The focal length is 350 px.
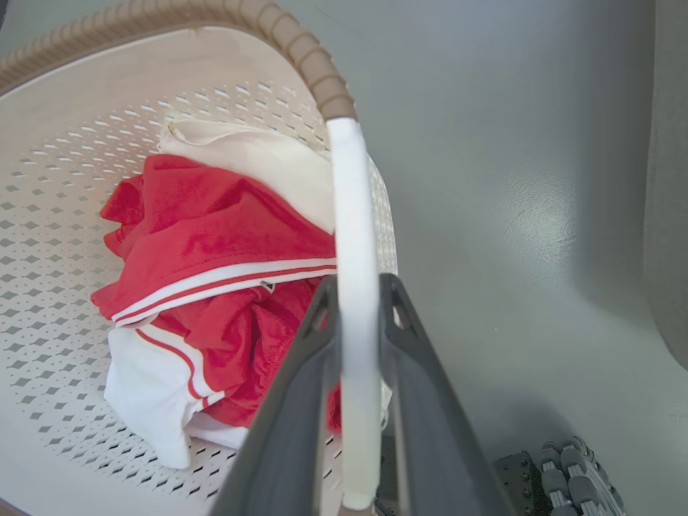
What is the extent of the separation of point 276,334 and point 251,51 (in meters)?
0.14

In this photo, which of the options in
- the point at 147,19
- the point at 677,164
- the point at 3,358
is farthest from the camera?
the point at 3,358

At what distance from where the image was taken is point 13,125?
18.8cm

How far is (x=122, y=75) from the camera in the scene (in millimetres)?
166

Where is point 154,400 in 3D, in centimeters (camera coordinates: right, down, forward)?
(-11.2, 8.4, 20.5)

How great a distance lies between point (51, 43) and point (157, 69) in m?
0.04

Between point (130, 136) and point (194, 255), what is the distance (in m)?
0.10

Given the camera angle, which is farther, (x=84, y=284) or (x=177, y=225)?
(x=84, y=284)

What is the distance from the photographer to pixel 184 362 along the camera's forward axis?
0.666 feet

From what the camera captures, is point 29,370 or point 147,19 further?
point 29,370

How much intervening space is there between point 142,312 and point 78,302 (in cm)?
11.3

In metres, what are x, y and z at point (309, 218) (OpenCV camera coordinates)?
(-0.020, -0.024, 0.210)

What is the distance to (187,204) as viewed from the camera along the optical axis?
0.20m

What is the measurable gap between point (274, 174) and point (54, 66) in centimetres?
11.2

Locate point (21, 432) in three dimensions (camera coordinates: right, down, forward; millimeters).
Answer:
(-204, 111, 214)

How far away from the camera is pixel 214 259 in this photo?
0.617 ft

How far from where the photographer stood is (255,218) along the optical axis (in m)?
0.20

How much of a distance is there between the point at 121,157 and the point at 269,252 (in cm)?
13.2

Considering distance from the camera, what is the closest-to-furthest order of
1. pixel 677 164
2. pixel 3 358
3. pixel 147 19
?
pixel 147 19 < pixel 677 164 < pixel 3 358

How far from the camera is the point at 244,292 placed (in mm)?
199

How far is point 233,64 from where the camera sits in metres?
0.16

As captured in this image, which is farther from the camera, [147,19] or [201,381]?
[201,381]

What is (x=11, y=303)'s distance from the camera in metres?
0.24
